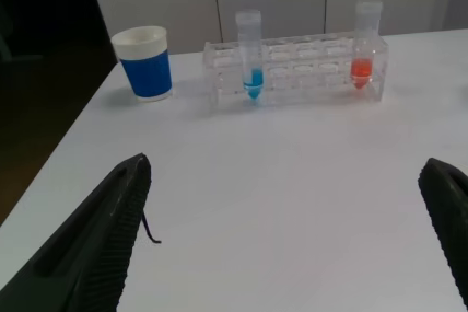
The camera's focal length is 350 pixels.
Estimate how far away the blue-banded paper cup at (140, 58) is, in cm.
50.6
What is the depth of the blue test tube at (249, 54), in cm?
43.9
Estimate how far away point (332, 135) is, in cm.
43.2
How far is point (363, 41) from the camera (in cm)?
45.5
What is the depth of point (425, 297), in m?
0.264
